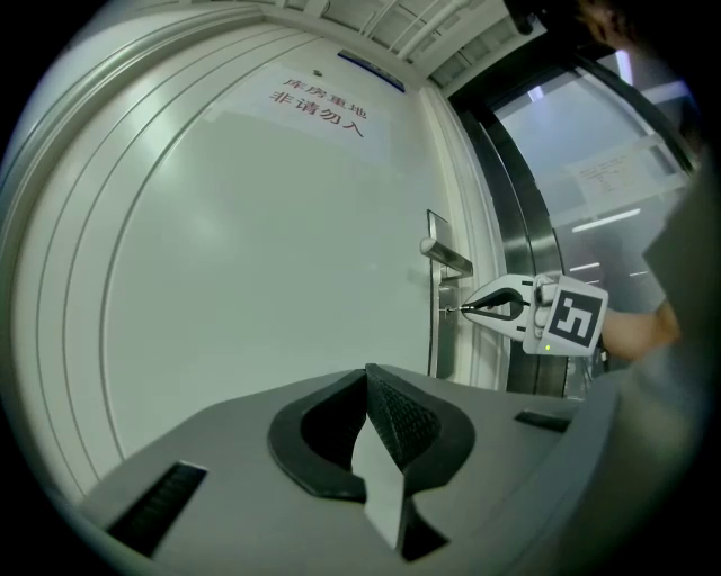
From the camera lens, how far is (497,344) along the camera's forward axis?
0.305 meters

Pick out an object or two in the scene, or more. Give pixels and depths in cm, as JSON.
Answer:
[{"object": "lock plate", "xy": [436, 296], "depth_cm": 28.3}]

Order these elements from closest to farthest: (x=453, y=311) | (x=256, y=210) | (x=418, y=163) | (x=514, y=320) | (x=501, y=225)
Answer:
(x=256, y=210) → (x=514, y=320) → (x=453, y=311) → (x=418, y=163) → (x=501, y=225)

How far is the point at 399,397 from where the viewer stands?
74 millimetres

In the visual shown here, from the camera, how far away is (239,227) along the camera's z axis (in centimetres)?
14.9

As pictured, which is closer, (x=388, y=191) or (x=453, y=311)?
(x=388, y=191)

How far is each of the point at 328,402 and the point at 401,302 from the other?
0.192 m

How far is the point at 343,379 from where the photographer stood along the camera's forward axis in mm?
91

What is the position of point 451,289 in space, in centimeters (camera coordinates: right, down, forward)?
(16.6, 0.6, 30.3)

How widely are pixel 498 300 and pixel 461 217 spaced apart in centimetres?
22.3

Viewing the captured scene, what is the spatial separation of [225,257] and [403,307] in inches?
9.09

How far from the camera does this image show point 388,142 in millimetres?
297

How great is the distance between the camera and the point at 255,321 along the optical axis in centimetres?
14.7

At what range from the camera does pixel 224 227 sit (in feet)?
0.461

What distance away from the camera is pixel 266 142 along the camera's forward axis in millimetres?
169

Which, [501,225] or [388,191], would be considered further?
[501,225]

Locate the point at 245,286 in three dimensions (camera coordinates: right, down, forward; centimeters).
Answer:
(-11.7, 0.0, 14.6)

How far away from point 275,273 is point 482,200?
52.5 cm
